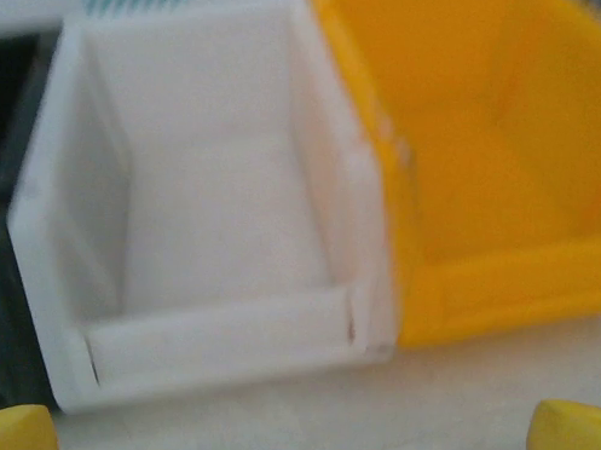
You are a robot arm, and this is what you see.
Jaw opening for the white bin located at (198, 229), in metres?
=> I'd say 0.119 metres.
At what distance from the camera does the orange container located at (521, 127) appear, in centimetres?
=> It's roughly 26.4 centimetres from the lens.
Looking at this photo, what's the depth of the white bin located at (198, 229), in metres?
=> It's roughly 0.249 metres from the lens.
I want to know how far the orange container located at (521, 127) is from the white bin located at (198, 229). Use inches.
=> It's about 7.4 inches.
